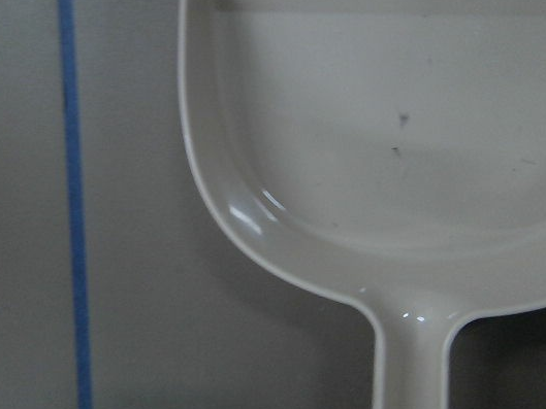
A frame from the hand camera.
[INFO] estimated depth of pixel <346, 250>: 25.5 cm
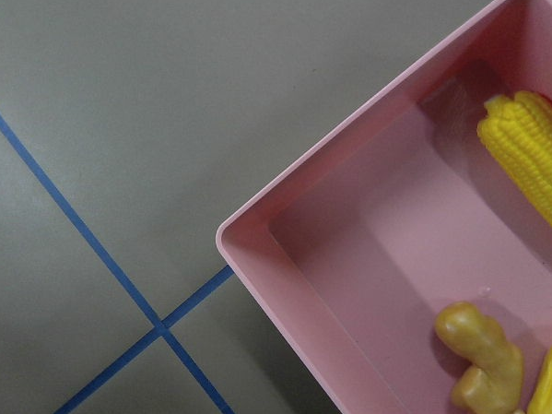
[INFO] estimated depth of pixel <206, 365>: 39.6 cm
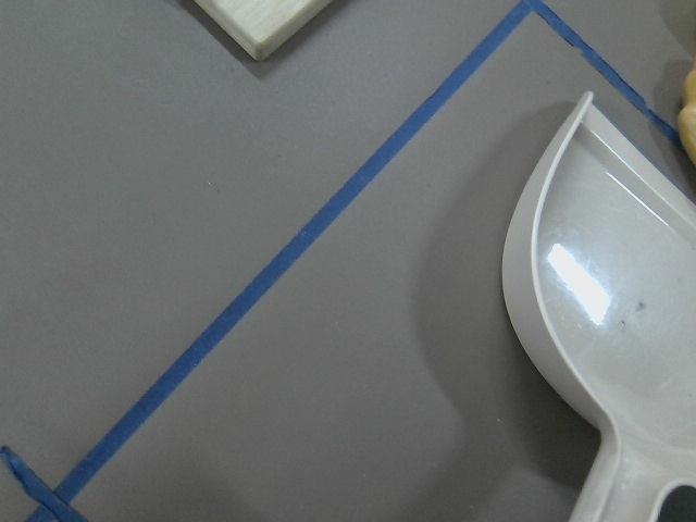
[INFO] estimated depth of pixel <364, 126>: 29.5 cm
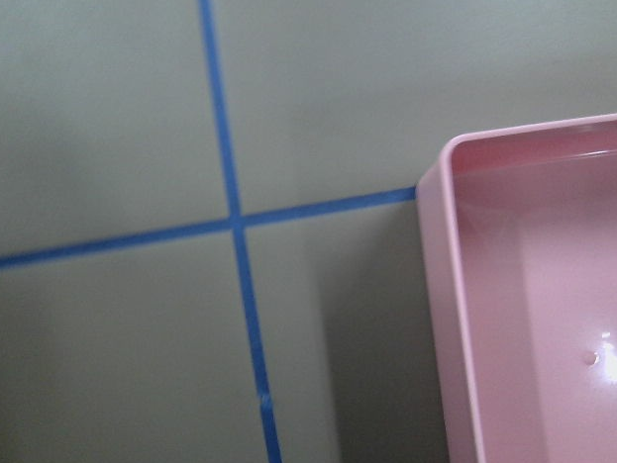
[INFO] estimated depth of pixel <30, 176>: 35.4 cm
